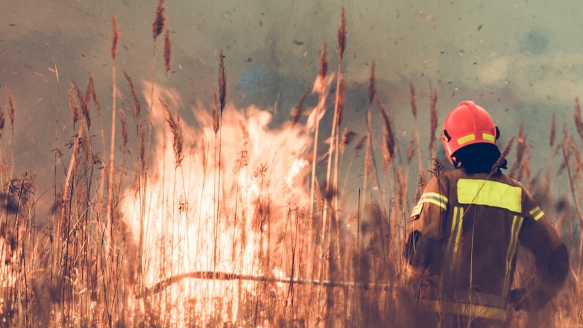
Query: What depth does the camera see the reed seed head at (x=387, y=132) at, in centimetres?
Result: 460
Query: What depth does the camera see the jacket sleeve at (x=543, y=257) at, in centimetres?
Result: 448
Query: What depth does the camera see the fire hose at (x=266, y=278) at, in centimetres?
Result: 429
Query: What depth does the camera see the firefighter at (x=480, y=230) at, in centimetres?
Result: 440
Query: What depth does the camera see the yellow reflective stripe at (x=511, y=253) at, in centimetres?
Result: 444
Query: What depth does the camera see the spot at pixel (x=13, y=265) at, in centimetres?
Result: 431
